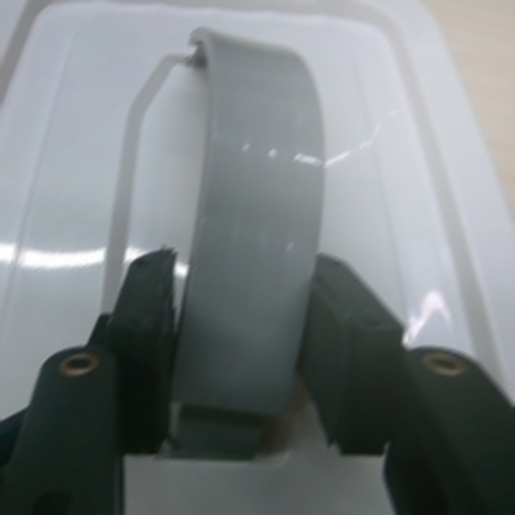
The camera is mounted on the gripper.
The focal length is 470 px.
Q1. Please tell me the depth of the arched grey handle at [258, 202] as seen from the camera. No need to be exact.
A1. approx. 80 mm

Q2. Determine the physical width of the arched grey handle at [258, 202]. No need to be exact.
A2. approx. 22 mm

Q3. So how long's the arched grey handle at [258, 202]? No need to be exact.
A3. approx. 72 mm

